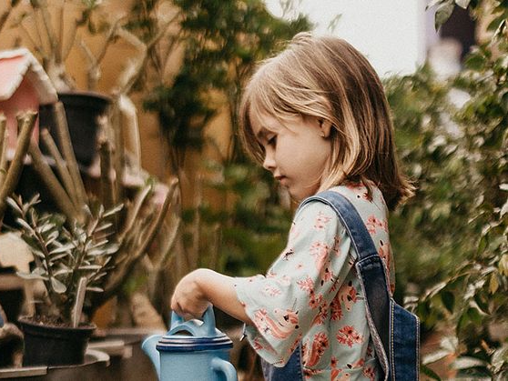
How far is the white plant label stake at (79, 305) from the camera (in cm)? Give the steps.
Edges: (82, 277), (74, 327)
Real size ≈ 15.2 cm
Size in the image = √((82 - 74)² + (327 - 277)²) = 51 px
Focal length ≈ 850 px
Distance = focal length · real size / size in the image = 850 · 15.2 / 51 = 253.3 cm
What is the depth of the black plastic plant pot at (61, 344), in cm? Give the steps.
Edges: (18, 323), (94, 332)
Real size ≈ 22.4 cm
Size in the image = √((94 - 18)² + (332 - 323)²) = 77 px
Distance = focal length · real size / size in the image = 850 · 22.4 / 77 = 247.3 cm
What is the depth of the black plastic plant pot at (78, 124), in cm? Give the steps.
Edges: (82, 92), (82, 167)
Real size ≈ 30.2 cm
Size in the image = 167 - 92 = 75 px
Distance = focal length · real size / size in the image = 850 · 30.2 / 75 = 342.3 cm
